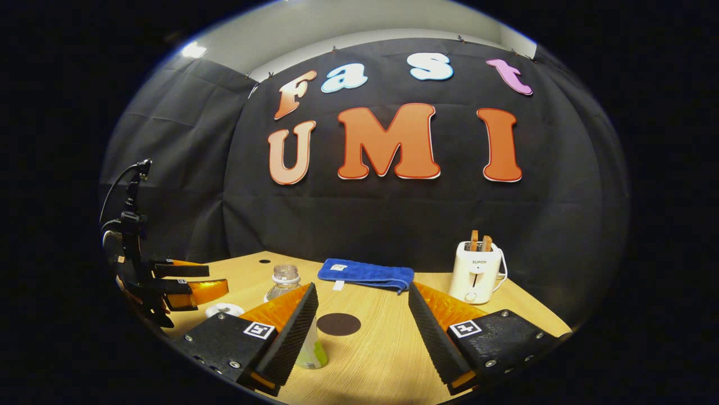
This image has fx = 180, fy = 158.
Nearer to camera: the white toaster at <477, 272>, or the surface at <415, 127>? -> the white toaster at <477, 272>
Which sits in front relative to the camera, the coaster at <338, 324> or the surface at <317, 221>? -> the coaster at <338, 324>
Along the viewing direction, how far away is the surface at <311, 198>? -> 0.642 metres
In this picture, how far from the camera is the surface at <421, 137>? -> 0.488 metres
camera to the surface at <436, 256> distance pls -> 0.522 metres
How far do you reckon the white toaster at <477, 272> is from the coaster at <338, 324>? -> 0.316 metres
